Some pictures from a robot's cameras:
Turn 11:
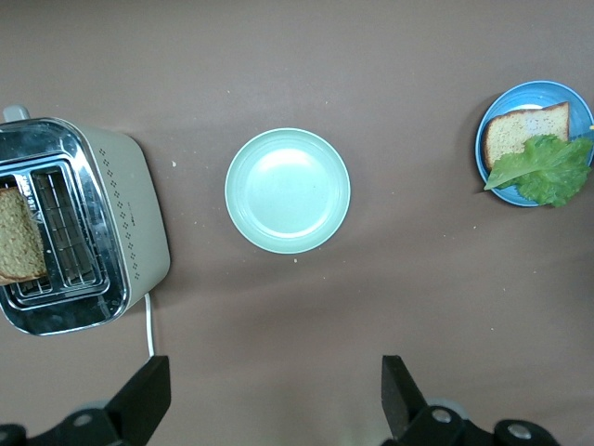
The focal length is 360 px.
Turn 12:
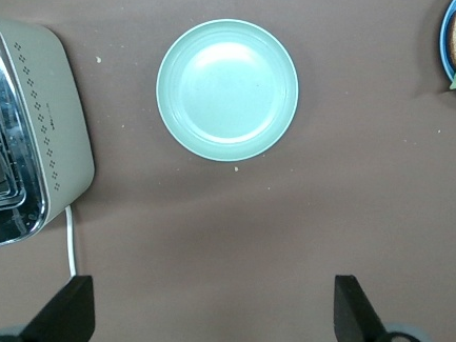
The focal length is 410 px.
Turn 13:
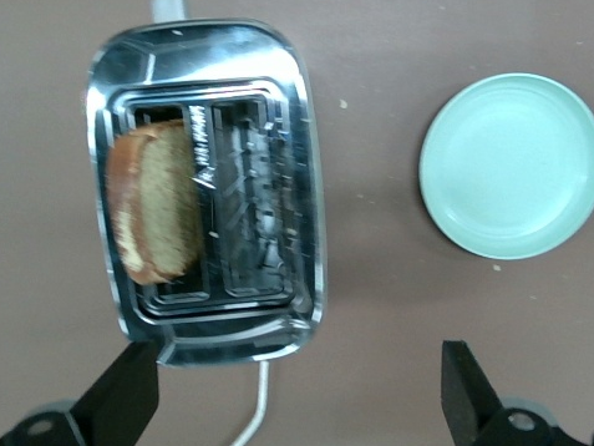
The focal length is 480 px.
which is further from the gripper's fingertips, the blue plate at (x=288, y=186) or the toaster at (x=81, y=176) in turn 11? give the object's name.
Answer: The blue plate.
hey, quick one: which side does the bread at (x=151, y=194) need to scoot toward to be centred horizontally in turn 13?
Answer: Right.
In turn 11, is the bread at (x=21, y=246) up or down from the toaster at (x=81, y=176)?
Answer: Down.
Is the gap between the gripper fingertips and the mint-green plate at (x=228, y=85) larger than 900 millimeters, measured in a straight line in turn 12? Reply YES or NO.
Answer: NO.
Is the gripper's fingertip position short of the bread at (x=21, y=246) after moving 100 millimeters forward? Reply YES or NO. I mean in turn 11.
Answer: YES.
